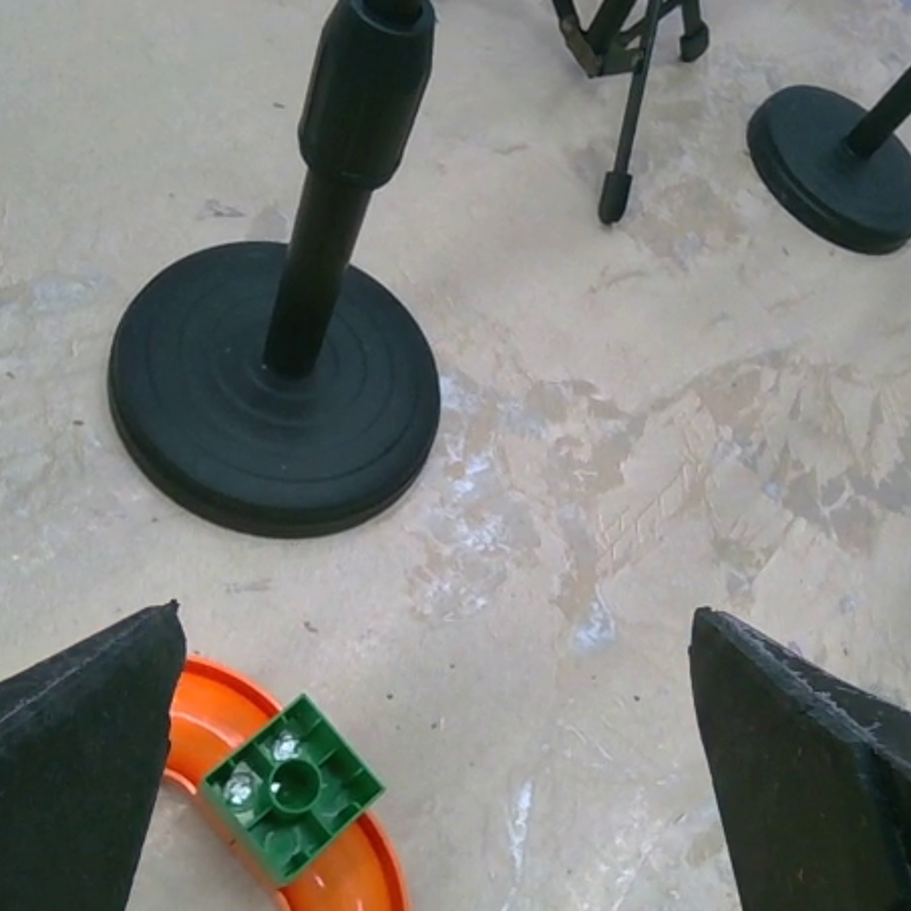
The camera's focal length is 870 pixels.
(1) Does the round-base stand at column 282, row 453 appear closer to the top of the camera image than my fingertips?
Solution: Yep.
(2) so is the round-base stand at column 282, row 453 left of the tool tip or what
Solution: yep
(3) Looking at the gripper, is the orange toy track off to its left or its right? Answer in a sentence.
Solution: The orange toy track lies to the gripper's left.
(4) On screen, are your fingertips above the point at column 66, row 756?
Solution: Yep.
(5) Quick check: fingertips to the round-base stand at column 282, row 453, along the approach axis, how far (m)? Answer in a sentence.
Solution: The forward offset of the round-base stand at column 282, row 453 from the gripper's fingertips along the gripper's axis is 0.109 m.
